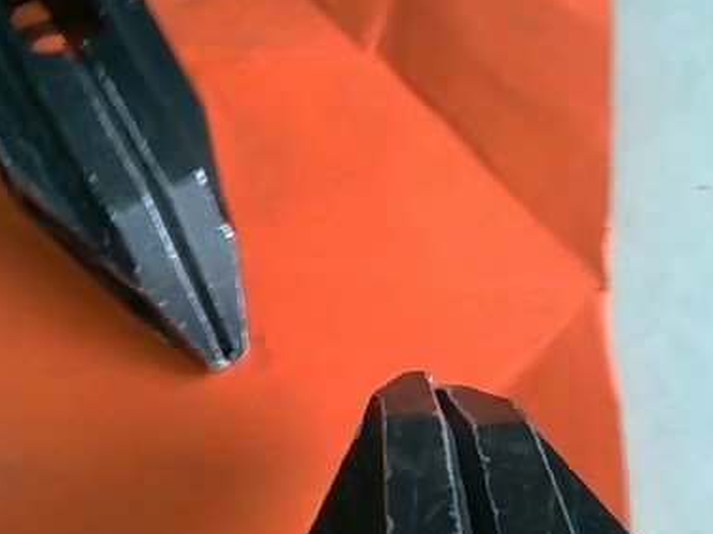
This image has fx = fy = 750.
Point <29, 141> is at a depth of 113 mm.
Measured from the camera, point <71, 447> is 116 mm away.
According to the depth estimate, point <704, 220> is 151 mm from the camera.
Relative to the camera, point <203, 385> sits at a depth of 123 mm.
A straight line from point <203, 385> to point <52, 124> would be 46 mm long.
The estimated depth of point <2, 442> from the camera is 116 mm.
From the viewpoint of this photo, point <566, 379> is 129 mm away.
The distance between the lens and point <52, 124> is 113 mm.
